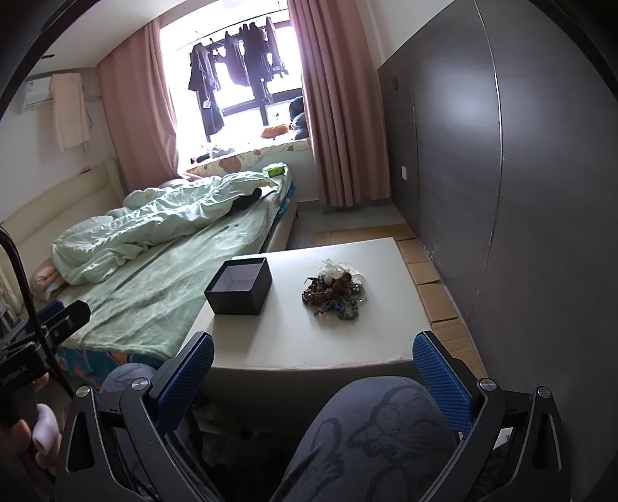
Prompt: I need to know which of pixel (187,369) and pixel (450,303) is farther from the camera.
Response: Pixel (450,303), it's more distant.

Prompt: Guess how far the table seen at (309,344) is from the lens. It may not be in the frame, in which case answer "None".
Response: Its depth is about 35.2 centimeters.

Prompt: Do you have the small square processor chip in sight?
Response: No

